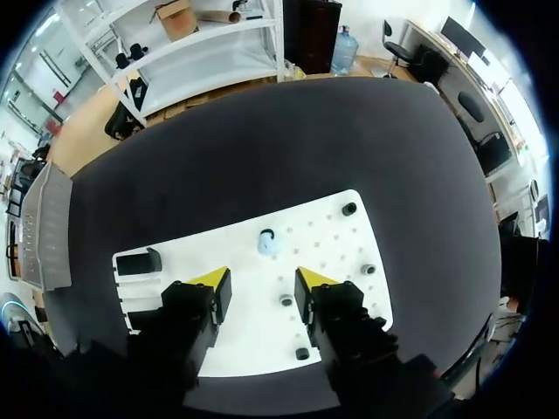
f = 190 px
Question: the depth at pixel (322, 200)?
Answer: 17.3cm

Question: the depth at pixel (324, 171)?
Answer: 18.7cm

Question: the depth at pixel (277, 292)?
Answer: 15.1cm

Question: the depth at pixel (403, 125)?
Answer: 20.5cm

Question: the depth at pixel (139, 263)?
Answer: 14.3cm

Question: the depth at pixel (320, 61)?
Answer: 110.3cm

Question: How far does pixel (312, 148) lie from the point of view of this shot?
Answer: 19.6cm

